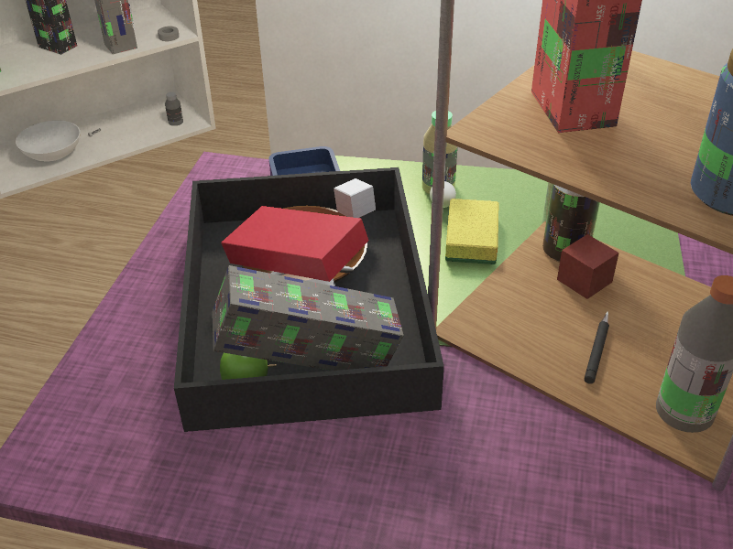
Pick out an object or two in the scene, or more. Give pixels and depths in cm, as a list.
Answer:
- sponge (472, 231): 123.0 cm
- box (303, 322): 96.2 cm

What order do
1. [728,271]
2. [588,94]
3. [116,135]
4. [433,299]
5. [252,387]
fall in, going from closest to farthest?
[588,94] → [252,387] → [433,299] → [728,271] → [116,135]

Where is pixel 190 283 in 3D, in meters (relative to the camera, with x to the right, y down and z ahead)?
(-0.222, 0.011, 1.100)

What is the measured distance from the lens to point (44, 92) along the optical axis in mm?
2629

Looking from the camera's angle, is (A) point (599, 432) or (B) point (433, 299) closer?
(A) point (599, 432)

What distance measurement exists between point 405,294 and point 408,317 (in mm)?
45

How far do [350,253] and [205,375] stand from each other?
0.234 m

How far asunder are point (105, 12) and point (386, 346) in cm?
171.9

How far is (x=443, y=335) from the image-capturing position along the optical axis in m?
1.111

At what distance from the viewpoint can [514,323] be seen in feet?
3.692

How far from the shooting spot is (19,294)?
7.031 ft

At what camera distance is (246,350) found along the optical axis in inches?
38.42

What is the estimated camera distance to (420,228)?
1.289 m

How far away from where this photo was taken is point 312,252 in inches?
42.06

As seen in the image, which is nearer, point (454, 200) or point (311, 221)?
point (311, 221)

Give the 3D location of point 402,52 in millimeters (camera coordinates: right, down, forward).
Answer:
(67, -414, 1626)

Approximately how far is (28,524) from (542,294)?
3.589ft

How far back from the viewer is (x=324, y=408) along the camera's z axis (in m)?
1.004
